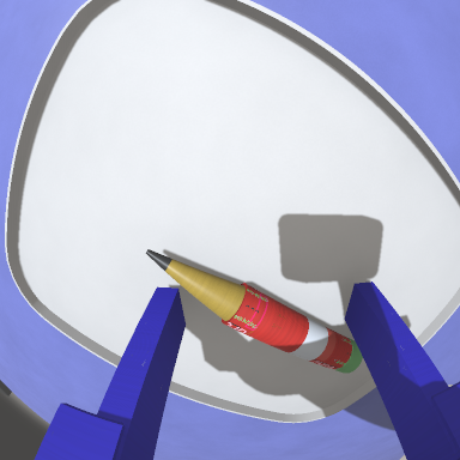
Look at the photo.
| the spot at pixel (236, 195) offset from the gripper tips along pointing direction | 0.7 cm |
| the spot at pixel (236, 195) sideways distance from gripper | Left 1.3 cm |
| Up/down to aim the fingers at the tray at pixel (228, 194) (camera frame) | Up |
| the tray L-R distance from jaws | Left 1.6 cm |
